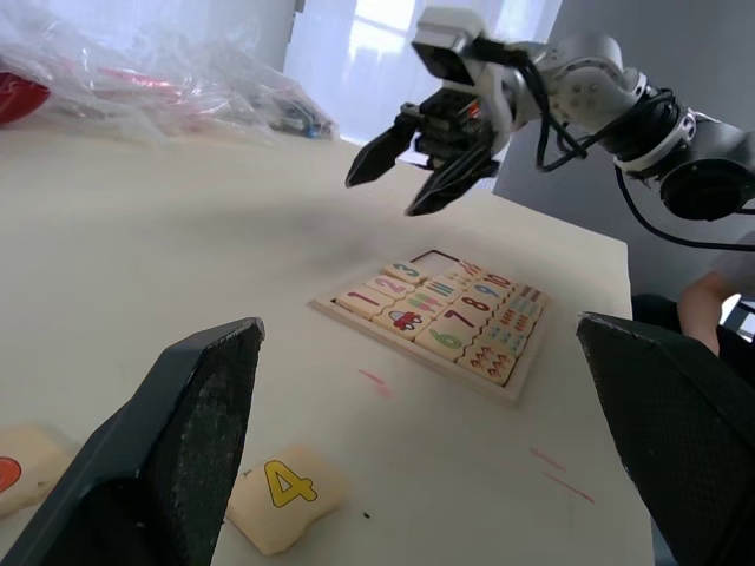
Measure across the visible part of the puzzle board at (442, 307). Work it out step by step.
Actual size ~ 12.4 cm
Edges: (371, 273), (535, 353)
Size in pixels = sqrt((535 - 371)**2 + (353 - 273)**2) = 182 px
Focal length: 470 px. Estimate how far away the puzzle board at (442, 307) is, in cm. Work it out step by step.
Distance from the camera = focal length * actual size / size in pixels = 470 * 12.4 / 182 = 32.0 cm
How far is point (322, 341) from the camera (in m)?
0.24
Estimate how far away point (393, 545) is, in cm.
14.0
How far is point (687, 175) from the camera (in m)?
0.37
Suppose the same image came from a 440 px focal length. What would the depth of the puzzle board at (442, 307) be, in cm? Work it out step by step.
Distance from the camera = focal length * actual size / size in pixels = 440 * 12.4 / 182 = 30.0 cm
